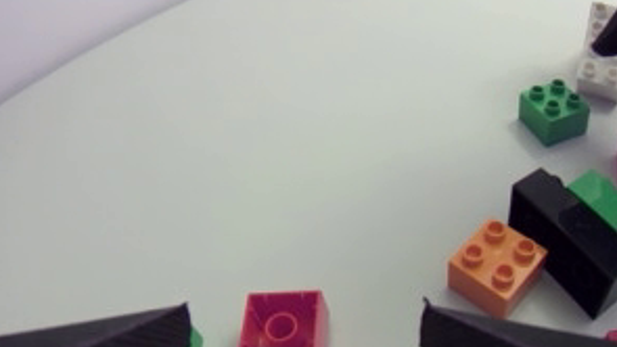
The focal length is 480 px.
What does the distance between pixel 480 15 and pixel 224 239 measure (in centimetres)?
28.2

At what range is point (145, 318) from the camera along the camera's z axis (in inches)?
3.81

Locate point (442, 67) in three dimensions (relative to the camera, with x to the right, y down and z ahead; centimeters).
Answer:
(9.5, -7.5, 32.3)

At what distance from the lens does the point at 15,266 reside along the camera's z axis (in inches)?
10.80

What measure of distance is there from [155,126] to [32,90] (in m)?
0.253

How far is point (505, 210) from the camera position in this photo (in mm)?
223

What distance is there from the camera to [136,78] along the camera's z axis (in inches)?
16.57

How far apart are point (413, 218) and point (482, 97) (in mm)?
109

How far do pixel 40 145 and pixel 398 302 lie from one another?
345mm

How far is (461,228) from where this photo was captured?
221mm

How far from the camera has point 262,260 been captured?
0.771ft

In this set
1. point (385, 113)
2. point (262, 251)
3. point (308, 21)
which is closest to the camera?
point (262, 251)

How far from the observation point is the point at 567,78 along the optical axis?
0.287m

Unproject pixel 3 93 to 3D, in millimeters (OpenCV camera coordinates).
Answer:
(-383, -105, 503)

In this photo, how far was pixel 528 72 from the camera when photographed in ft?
0.983

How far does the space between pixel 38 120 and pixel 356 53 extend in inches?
12.48

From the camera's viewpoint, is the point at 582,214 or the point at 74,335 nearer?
the point at 74,335

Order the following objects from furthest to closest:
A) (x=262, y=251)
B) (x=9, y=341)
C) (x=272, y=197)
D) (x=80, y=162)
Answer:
(x=80, y=162) > (x=272, y=197) > (x=262, y=251) > (x=9, y=341)

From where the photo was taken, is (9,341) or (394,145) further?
(394,145)

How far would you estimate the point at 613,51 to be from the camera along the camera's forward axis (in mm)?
221

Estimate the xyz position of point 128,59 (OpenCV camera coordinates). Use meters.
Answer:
(-0.187, -0.120, 0.461)

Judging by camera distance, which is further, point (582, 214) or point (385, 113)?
point (385, 113)

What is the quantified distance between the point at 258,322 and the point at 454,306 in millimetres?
84
